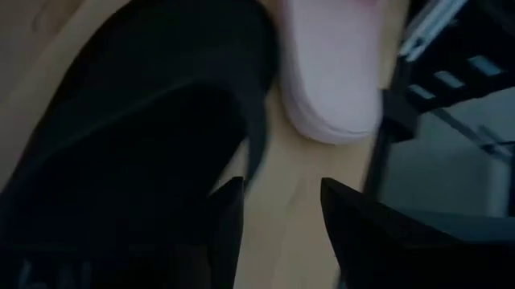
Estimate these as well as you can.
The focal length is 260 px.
Identify whether the pink slide at (x=331, y=73) is left or right of the gripper in the image. Reply in plain English. Measured against the claw, the pink slide at (x=331, y=73) lies right.
What's the along-axis gap between the gripper tips and the pink slide at (x=331, y=73)? Reply in plain English. Projected onto the approach axis, the distance from the fingertips to the pink slide at (x=331, y=73) comes to 0.107 meters.
